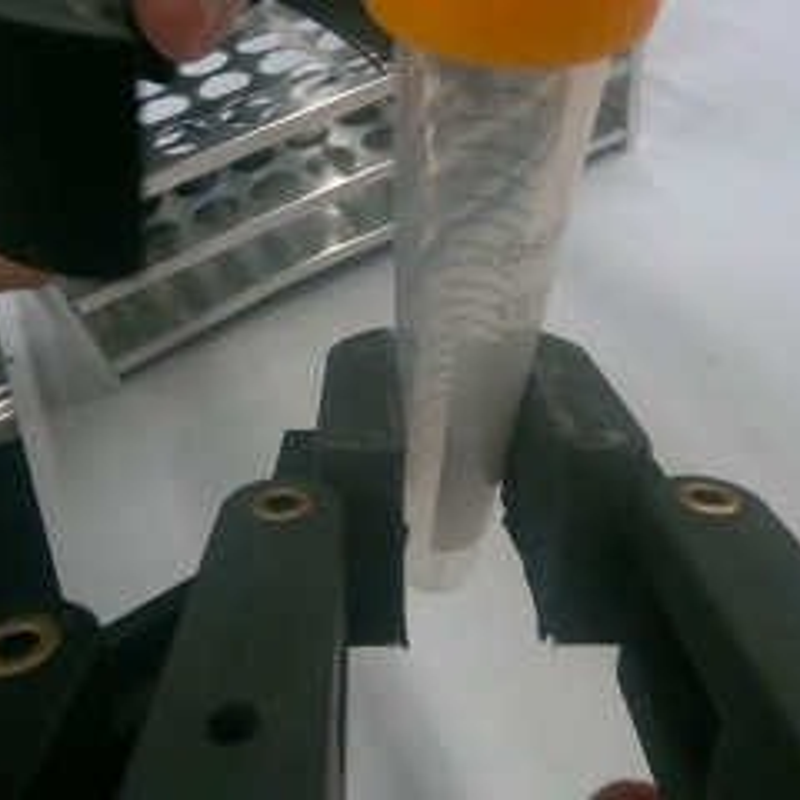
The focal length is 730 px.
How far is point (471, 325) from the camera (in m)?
0.075
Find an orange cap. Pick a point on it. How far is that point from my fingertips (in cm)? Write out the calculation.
Where the fingertips would meet: at (456, 441), depth ≈ 11.2 cm
Orange cap: at (501, 41), depth ≈ 5.4 cm
Ahead = object depth - fingertip depth = 5.4 - 11.2 = -5.8 cm
Right of the fingertips ≈ -0.1 cm
Down from the fingertips ≈ -3.3 cm
Distance = √(ahead² + right² + down²) = √((-5.8)² + (-0.1)² + (-3.3)²) = 6.7 cm
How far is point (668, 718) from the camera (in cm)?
7.1
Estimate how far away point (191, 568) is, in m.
0.216
